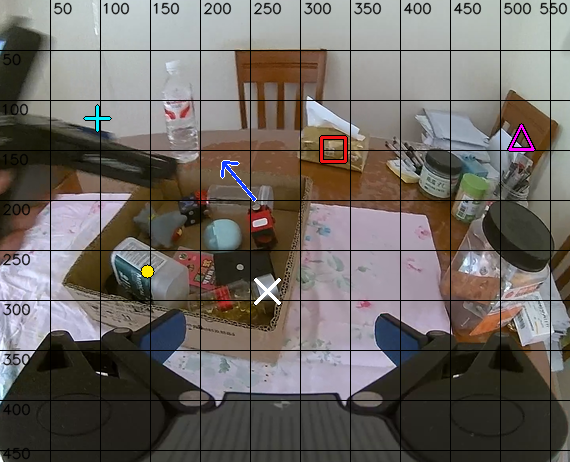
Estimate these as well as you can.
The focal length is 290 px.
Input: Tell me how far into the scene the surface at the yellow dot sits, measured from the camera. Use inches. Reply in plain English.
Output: Estimated at 10.6 inches.
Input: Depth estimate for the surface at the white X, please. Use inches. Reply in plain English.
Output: The depth is 11.3 inches.
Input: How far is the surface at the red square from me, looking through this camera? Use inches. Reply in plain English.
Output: Looks like 21.5 inches.
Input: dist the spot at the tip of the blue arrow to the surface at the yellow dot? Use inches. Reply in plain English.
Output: It comes to 14.6 inches.
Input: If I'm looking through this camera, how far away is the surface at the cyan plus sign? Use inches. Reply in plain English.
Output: The depth is 52.5 inches.
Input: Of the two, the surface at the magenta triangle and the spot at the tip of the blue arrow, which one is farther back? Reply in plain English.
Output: The surface at the magenta triangle is further away.
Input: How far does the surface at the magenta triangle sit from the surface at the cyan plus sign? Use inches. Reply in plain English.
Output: 84.5 inches
